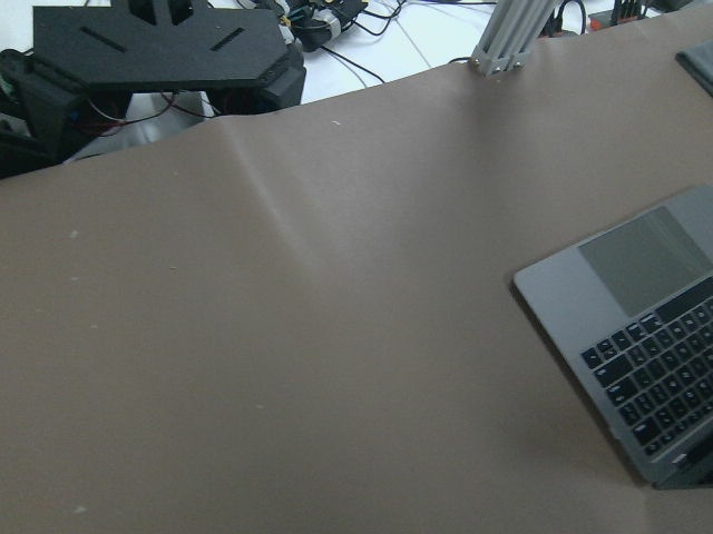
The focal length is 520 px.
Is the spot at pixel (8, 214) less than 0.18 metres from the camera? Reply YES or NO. NO
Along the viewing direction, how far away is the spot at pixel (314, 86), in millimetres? Approx. 714 millimetres
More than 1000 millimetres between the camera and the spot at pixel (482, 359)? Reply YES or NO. NO
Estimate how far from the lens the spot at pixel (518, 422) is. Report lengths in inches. Approx. 17.1 inches
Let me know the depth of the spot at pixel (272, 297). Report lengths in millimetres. Approx. 445 millimetres
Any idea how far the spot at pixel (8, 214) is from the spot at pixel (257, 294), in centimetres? Approx. 22.1 centimetres
